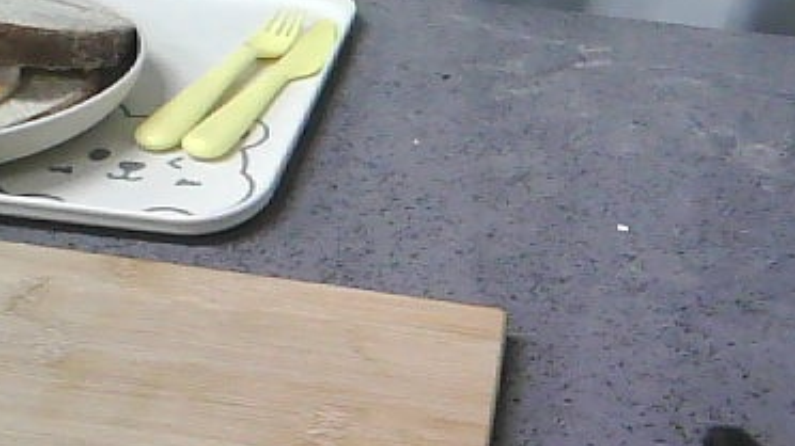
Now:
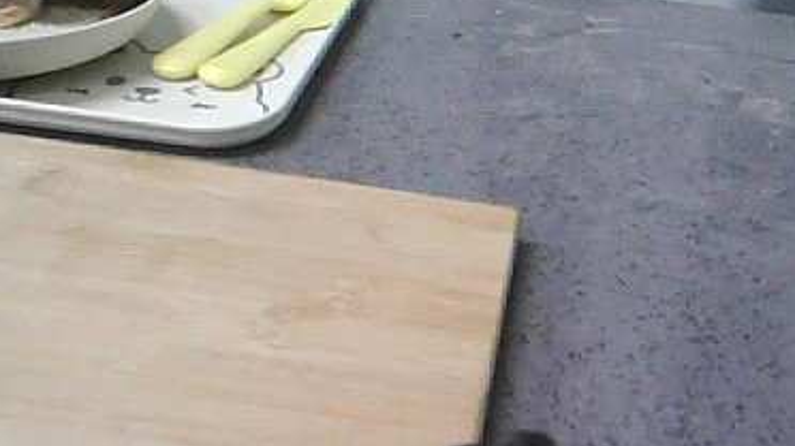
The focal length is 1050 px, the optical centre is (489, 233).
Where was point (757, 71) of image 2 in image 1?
[751, 109]
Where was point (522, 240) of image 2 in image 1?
[510, 337]
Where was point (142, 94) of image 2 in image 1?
[126, 171]
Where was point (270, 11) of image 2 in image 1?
[256, 59]
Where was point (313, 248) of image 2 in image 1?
[299, 374]
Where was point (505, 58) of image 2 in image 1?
[495, 104]
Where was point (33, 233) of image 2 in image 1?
[17, 369]
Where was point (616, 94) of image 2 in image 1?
[607, 146]
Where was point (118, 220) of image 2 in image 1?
[103, 347]
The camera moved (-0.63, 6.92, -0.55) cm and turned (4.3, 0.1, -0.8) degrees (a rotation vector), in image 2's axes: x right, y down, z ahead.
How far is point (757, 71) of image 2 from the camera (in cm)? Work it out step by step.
Match in image 1: (751, 109)
Lens distortion: small
With the camera's turn undone = (751, 109) rotated by (-4.3, -0.1, 0.8) degrees = (749, 192)
Shift in y = 192 - 71 = 121 px
Pixels from centre = 192 - 233 = -41 px
Depth = (focal length * move down - pixels from centre * move ahead) / shift = (1050 * 6.92 - (-41) * (-0.55)) / 121 = (7266 - 22.55) / 121 = 7243.45 / 121 = 59.9 cm
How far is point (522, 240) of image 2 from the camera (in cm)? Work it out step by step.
Match in image 1: (510, 337)
Lens distortion: small
With the camera's turn undone = (510, 337) rotated by (-4.3, -0.1, 0.8) degrees = (506, 418)
Shift in y = 418 - 240 = 178 px
Pixels from centre = 418 - 233 = 185 px
Depth = (focal length * move down - pixels from centre * move ahead) / shift = (1050 * 6.92 - 185 * (-0.55)) / 178 = (7266 - (-101.75)) / 178 = 7367.75 / 178 = 41.4 cm
